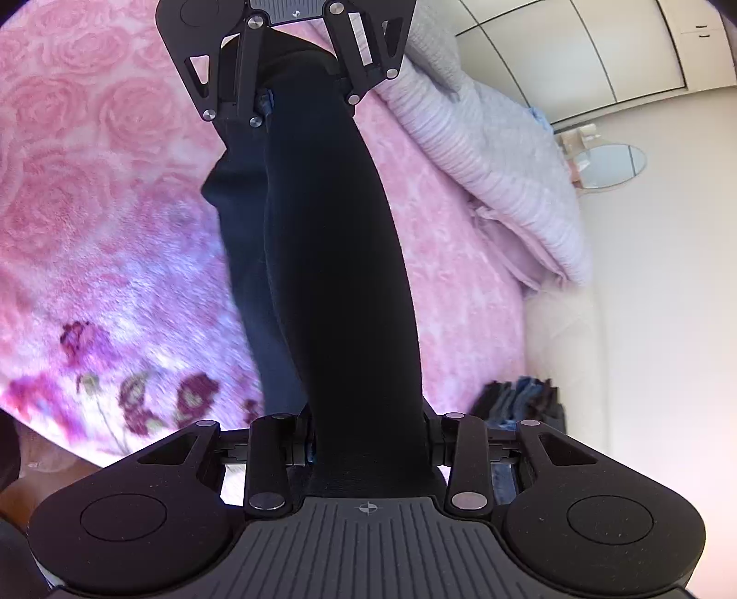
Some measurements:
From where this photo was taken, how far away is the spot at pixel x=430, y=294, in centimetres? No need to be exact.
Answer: 53 centimetres
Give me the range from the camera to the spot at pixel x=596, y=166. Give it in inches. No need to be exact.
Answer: 56 inches
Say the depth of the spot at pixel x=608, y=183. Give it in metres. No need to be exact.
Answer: 1.34 metres
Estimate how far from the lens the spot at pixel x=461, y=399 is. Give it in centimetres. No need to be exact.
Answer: 54 centimetres
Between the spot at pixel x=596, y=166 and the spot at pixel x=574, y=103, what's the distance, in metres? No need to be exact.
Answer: 0.48 metres
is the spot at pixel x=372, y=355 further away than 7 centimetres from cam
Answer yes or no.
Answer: Yes
